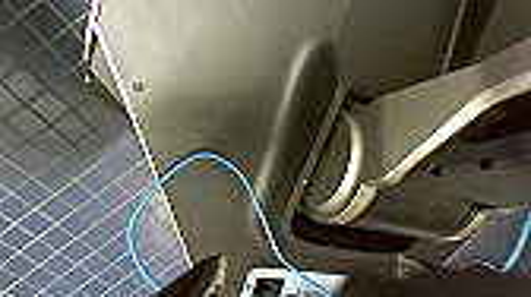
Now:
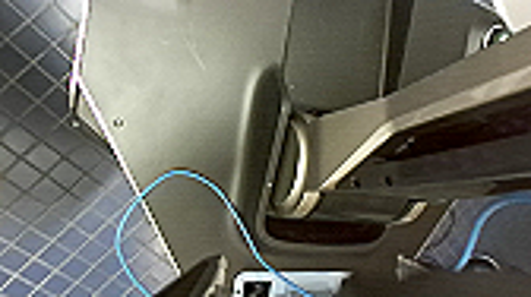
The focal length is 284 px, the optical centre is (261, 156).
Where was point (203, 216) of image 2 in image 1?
[224, 205]
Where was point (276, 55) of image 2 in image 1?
[333, 27]
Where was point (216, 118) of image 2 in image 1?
[254, 95]
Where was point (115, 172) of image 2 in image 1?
[125, 132]
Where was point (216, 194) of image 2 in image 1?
[241, 182]
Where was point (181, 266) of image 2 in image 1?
[193, 258]
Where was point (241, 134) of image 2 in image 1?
[281, 116]
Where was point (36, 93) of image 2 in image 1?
[45, 33]
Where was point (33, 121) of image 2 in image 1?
[40, 66]
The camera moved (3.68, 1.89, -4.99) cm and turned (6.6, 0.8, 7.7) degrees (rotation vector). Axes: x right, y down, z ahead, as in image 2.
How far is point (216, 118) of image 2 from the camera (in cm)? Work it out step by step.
Same point in image 1: (254, 95)
Lens distortion: small
With the camera's turn undone = (254, 95) rotated by (-6.6, -0.8, -7.7) degrees = (244, 130)
Shift in x = 244 - 216 = 28 px
Pixels from centre = 244 - 261 = -17 px
Depth = (focal length × move right - pixels from centre × move ahead) / shift = (284 × 3.68 - (-17) × (-4.99)) / 28 = (1045.12 - 84.83) / 28 = 960.29 / 28 = 34.3 cm
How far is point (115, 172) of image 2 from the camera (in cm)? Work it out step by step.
Same point in image 1: (125, 132)
Lens distortion: small
With the camera's turn undone = (125, 132) rotated by (-6.6, -0.8, -7.7) degrees = (120, 183)
Shift in y = 183 - 172 = 11 px
Pixels from centre = 183 - 156 = 27 px
Depth = (focal length × move down - pixels from centre × move ahead) / shift = (284 × 1.89 - 27 × (-4.99)) / 11 = (536.76 - (-134.73)) / 11 = 671.49 / 11 = 61.0 cm
